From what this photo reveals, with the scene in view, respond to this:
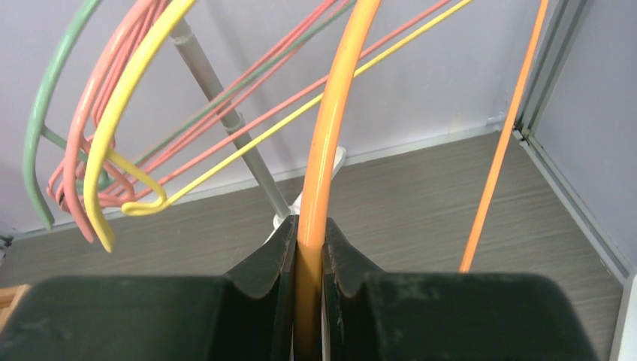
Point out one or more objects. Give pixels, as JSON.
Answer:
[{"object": "green hanger", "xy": [34, 120]}, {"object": "orange hanger", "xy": [330, 128]}, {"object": "yellow hanger", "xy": [120, 90]}, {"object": "pink hangers", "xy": [77, 135]}]

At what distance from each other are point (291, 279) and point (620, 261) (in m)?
0.56

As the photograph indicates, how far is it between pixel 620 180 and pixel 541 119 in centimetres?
17.9

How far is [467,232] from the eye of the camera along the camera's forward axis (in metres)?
0.52

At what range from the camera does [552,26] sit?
48.7 cm

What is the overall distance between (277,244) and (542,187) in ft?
1.91

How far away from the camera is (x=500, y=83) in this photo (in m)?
0.57

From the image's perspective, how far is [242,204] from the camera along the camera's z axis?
0.65 metres

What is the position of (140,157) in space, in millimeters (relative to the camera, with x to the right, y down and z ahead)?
(-333, -51, 616)

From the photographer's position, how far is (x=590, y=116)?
47.7 centimetres

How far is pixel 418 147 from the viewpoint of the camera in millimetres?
640

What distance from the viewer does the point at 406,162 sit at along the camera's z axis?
24.67 inches

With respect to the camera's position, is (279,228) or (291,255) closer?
(291,255)

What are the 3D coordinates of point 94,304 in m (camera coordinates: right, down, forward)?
(-0.022, 0.012, 0.032)

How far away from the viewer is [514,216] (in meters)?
0.52

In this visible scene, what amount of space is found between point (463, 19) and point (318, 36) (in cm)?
21.7

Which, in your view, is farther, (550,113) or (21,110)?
(550,113)

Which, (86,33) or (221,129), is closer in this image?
(86,33)
